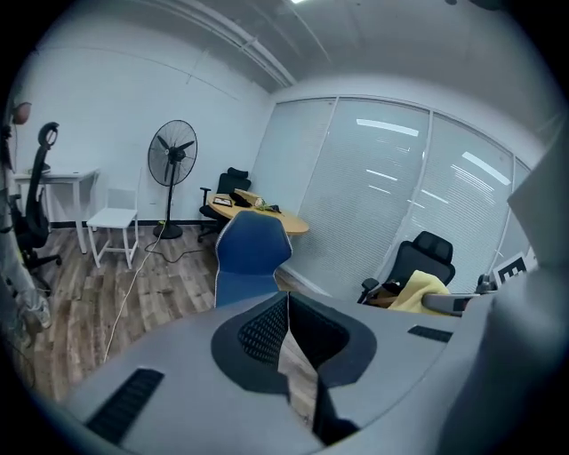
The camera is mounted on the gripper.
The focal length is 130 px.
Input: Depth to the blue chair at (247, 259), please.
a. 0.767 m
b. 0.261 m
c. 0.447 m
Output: a. 0.767 m
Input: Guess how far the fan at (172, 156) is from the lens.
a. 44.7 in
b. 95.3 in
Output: a. 44.7 in
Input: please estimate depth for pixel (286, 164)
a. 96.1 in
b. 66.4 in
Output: b. 66.4 in
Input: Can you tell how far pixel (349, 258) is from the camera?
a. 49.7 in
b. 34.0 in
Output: a. 49.7 in
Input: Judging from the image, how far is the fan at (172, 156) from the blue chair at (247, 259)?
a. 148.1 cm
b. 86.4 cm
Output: a. 148.1 cm
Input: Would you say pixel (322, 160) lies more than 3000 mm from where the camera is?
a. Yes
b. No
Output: b. No
